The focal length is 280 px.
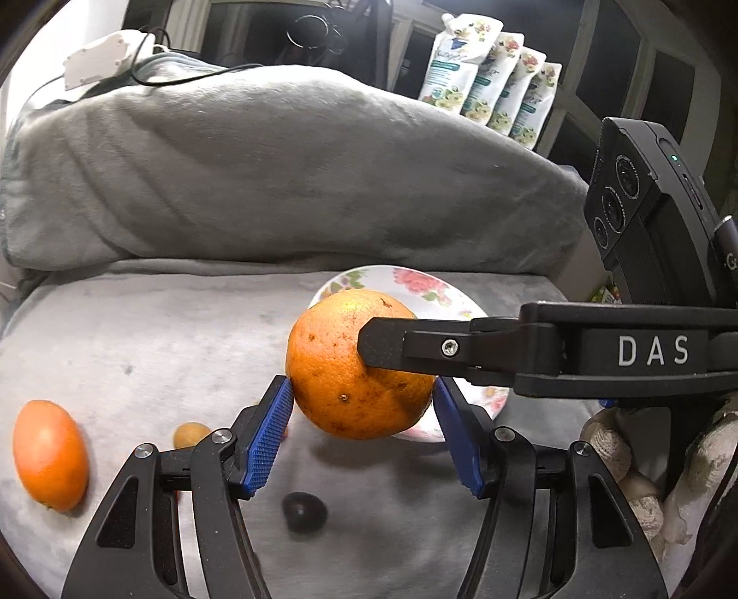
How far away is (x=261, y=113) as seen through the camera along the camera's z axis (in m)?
0.170

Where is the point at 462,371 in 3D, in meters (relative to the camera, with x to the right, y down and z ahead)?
(0.027, 0.018, 0.073)

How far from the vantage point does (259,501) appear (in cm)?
13.5

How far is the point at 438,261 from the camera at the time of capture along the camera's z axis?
34.9cm

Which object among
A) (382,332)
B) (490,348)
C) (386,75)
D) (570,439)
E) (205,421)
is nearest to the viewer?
(490,348)

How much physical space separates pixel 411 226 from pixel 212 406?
0.253m

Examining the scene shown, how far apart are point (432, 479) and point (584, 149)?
1.861m

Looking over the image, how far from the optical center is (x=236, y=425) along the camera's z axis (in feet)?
0.259

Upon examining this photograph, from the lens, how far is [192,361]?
0.619 ft

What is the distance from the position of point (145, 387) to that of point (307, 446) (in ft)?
0.426

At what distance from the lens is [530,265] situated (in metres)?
0.406

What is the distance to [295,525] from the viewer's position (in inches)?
4.69

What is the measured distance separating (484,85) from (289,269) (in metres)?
0.449

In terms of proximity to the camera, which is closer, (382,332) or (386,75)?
(382,332)

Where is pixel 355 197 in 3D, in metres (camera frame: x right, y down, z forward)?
(-0.007, -0.099, 0.246)

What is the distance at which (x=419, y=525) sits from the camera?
14.0 centimetres

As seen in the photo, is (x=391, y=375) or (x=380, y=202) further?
(x=380, y=202)

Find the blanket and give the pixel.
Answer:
[138, 332]

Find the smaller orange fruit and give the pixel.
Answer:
(49, 453)
